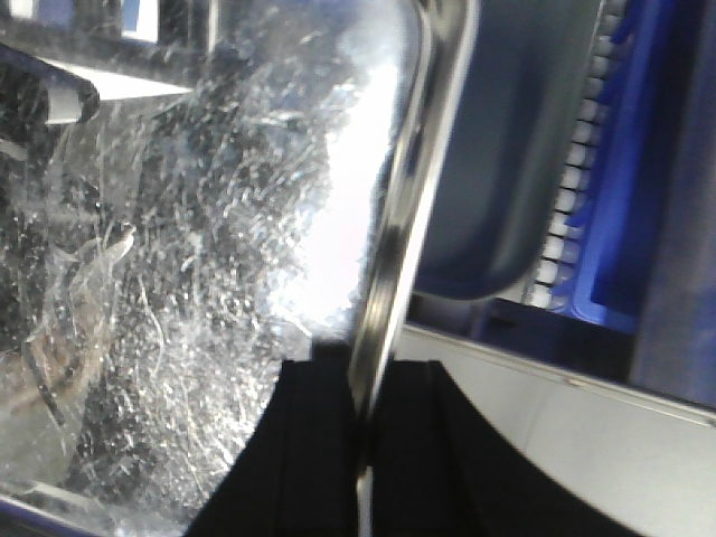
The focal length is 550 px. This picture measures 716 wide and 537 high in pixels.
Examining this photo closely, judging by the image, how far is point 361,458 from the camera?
98 mm

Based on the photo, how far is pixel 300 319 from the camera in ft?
0.467

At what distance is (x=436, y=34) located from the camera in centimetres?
13.1

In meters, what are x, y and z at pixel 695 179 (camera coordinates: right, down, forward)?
(0.145, -0.030, 0.239)

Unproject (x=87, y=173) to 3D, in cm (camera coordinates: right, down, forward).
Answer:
(-7.3, -2.1, 15.2)

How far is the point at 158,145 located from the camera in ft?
0.483

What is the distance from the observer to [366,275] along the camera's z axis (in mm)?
136

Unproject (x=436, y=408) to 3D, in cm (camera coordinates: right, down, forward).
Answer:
(1.4, 2.7, 9.5)

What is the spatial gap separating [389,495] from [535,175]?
20.9cm

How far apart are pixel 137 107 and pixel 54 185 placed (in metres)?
0.033

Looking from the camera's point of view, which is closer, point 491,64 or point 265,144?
point 265,144

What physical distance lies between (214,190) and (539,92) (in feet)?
0.585

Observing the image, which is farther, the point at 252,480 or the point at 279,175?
the point at 279,175

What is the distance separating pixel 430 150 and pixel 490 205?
146 millimetres

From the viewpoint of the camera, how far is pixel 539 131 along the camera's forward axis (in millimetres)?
259

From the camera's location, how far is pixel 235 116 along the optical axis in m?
0.143

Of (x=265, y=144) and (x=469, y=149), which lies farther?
(x=469, y=149)

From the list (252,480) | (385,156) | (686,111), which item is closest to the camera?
(252,480)

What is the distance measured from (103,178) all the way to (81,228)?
16 mm

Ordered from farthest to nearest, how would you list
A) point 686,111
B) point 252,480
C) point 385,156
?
point 686,111, point 385,156, point 252,480

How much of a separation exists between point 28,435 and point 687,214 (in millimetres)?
258

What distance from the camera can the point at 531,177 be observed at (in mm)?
258

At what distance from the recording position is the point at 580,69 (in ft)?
0.832
